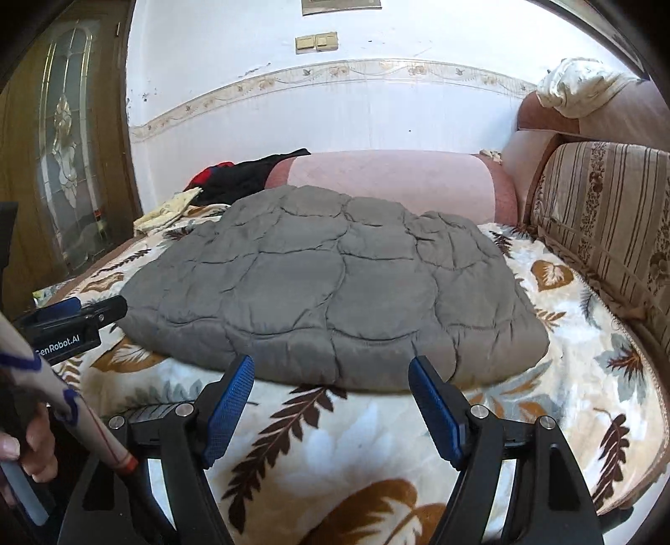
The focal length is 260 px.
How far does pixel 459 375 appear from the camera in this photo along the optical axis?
0.627 ft

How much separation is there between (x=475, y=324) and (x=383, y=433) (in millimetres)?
121

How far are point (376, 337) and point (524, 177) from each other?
789 millimetres

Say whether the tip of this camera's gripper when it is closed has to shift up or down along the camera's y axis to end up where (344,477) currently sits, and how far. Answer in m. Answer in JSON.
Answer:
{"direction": "down", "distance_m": 0.108}

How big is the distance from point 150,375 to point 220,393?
0.829 ft

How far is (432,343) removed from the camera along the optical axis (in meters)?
0.19

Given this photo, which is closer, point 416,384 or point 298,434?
point 416,384

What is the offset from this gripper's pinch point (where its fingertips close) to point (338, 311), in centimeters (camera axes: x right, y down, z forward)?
(0.5, -1.8, 8.8)

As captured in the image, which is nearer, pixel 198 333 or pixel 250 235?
pixel 198 333

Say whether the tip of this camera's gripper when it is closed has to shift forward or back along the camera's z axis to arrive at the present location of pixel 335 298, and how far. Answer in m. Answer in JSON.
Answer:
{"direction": "forward", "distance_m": 0.097}

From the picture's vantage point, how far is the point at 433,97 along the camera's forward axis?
0.71 m

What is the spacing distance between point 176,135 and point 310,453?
1385mm

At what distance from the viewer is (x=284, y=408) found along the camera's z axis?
220 mm

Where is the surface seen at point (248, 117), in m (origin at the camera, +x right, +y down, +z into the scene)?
(-0.344, -0.720, 0.868)

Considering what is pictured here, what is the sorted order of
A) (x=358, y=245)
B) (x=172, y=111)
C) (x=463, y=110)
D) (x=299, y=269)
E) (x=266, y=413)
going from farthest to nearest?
1. (x=172, y=111)
2. (x=463, y=110)
3. (x=358, y=245)
4. (x=299, y=269)
5. (x=266, y=413)

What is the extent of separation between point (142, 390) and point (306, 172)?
2.289 ft

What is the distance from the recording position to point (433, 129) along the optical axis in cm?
78.5

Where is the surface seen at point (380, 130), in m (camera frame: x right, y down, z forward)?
(0.186, -0.599, 0.829)

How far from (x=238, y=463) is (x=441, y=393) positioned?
7.12 inches

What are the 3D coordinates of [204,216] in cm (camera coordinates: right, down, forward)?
(-42.9, -24.8, 78.0)

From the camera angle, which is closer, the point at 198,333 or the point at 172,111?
the point at 198,333

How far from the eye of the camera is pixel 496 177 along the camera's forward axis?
61.6 cm

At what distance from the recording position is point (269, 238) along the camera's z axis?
0.30 m

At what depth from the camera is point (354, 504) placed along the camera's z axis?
0.14m

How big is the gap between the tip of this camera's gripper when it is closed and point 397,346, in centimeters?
8.4

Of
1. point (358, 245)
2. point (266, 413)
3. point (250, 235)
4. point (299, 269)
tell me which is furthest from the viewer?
point (250, 235)

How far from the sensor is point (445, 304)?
220mm
